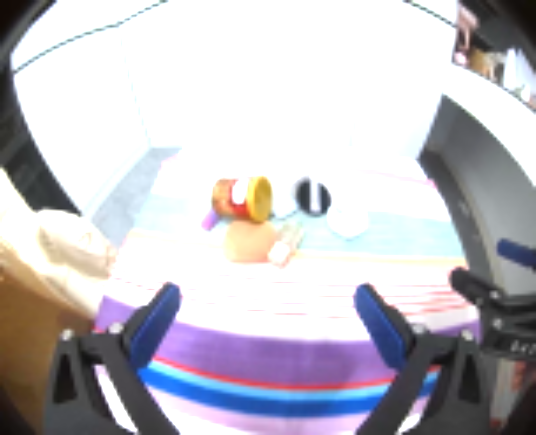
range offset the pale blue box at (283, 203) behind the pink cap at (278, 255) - 5.8cm
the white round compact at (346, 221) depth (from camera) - 25.6cm
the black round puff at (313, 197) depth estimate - 27.9cm
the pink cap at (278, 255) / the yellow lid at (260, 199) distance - 6.8cm
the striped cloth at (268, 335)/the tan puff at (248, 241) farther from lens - the tan puff
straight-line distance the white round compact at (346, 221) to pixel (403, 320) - 20.1cm
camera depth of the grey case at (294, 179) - 28.5cm
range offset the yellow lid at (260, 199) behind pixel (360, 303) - 14.4cm
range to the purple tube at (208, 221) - 26.5cm
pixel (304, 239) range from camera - 25.9cm
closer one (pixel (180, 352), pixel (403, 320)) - pixel (403, 320)
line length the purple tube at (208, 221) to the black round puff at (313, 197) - 14.7cm
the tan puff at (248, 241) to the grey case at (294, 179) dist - 11.4cm
